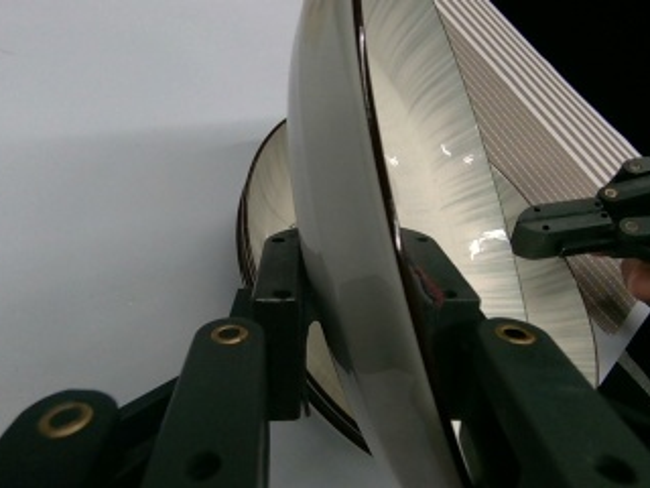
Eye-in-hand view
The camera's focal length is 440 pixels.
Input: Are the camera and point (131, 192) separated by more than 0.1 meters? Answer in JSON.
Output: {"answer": true}
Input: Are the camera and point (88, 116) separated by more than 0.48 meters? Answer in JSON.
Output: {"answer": false}
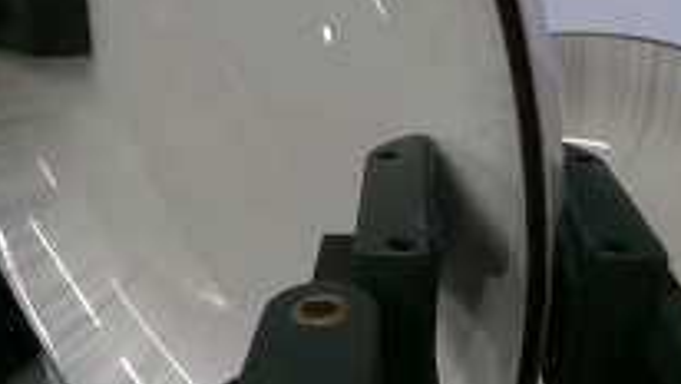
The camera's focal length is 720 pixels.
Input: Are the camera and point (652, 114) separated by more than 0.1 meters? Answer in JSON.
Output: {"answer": true}
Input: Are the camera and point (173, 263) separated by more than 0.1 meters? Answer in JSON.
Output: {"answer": true}
